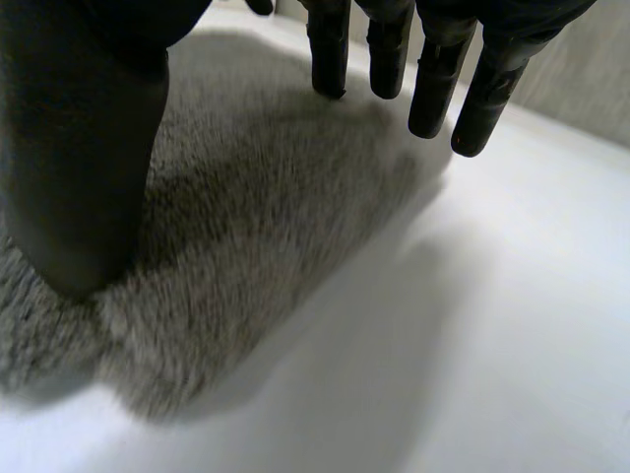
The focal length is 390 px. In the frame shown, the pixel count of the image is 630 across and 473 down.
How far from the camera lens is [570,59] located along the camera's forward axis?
535 mm

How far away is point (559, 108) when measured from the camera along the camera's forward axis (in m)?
0.560

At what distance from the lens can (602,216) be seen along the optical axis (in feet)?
1.185

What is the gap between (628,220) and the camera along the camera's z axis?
36.5cm

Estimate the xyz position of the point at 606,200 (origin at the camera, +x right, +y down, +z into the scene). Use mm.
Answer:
(298, -33, 387)

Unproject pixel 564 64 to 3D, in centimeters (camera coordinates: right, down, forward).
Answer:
(35.7, -23.8, 54.2)

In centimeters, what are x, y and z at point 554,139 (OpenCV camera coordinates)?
(31.5, -12.1, 49.8)

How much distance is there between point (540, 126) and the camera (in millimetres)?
528

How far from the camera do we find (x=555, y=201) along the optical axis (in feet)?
1.207

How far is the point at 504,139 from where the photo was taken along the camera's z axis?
1.529ft

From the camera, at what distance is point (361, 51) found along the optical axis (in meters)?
0.707

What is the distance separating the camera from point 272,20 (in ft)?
2.521
